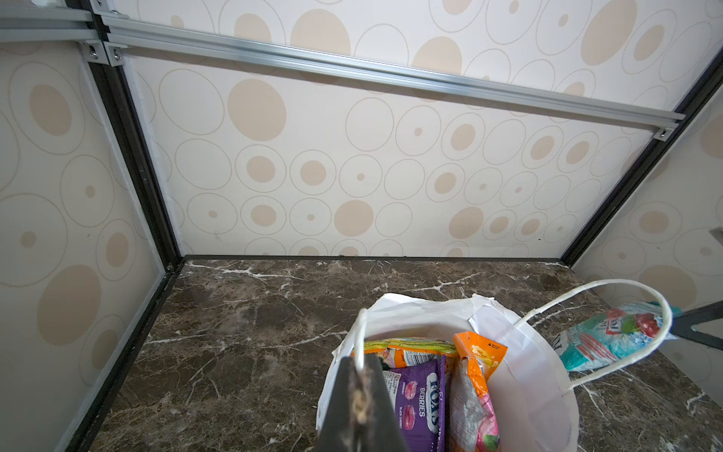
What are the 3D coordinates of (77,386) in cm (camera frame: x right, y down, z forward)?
(-42.4, 22.5, 37.9)

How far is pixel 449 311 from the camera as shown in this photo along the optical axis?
0.281 metres

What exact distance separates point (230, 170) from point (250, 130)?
9.7 cm

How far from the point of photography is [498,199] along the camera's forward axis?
2.303 ft

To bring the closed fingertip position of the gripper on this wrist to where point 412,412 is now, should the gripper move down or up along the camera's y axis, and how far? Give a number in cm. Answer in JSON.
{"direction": "down", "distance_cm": 10.6}

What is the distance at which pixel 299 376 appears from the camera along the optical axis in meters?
0.432

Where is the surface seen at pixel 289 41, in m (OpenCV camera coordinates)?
(-0.117, -0.293, 0.428)

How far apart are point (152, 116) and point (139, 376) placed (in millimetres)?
412

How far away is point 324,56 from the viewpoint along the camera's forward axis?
0.425 metres

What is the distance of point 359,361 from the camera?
0.281 ft

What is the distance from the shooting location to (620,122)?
61.8 cm

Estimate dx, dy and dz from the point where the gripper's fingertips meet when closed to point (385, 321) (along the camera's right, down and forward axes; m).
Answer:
(0.028, 0.040, 0.165)

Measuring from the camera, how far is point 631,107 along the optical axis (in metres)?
0.574

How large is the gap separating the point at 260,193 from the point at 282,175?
0.223 ft

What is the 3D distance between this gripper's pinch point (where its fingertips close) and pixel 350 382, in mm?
17

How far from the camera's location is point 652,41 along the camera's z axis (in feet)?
1.709

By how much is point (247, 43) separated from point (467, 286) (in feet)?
2.235

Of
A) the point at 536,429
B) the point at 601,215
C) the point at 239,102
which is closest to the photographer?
the point at 536,429

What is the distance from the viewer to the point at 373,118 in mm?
526

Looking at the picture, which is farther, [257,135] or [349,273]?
[349,273]

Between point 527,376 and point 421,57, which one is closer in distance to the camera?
point 527,376

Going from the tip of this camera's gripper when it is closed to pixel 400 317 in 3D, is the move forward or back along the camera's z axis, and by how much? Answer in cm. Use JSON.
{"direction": "forward", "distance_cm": 16.8}

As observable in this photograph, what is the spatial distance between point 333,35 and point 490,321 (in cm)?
47.5

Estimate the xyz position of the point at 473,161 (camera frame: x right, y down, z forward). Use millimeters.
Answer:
(284, -151, 621)

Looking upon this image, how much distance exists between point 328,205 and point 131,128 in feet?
1.268

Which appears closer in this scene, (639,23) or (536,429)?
(536,429)

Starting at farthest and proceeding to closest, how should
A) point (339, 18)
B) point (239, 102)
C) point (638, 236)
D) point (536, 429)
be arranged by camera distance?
point (638, 236) → point (239, 102) → point (339, 18) → point (536, 429)
